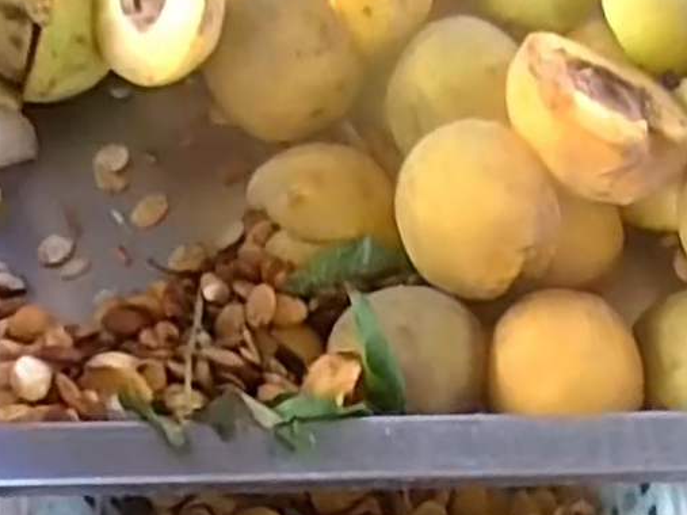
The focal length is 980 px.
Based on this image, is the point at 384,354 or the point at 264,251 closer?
the point at 384,354

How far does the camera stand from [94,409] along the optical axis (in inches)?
13.72

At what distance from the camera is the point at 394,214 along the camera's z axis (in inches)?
15.58

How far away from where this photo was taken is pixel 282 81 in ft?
1.344

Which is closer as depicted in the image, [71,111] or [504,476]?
[504,476]

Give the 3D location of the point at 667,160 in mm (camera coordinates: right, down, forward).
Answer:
(122, -36, 361)

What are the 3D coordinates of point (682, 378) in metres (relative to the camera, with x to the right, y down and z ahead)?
(0.130, 0.046, 0.365)

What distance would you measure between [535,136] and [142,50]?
0.526 ft

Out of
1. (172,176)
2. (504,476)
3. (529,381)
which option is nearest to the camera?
(504,476)

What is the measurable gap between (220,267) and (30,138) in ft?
0.351

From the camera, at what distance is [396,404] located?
1.153 ft

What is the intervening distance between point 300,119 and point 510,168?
10.6 centimetres

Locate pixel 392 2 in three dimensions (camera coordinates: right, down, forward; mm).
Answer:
(20, -103, 402)

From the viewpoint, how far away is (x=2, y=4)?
1.348 feet

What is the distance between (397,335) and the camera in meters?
0.363

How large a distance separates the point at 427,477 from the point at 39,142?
23.9cm

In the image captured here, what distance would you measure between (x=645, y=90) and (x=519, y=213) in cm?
7.9

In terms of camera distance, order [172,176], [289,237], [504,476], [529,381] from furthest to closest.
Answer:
1. [172,176]
2. [289,237]
3. [529,381]
4. [504,476]

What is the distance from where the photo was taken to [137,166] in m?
0.449

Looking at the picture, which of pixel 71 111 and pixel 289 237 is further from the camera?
pixel 71 111

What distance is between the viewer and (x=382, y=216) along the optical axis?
15.56 inches

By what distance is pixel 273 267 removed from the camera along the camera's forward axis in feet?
1.301

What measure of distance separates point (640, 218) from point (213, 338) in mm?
183
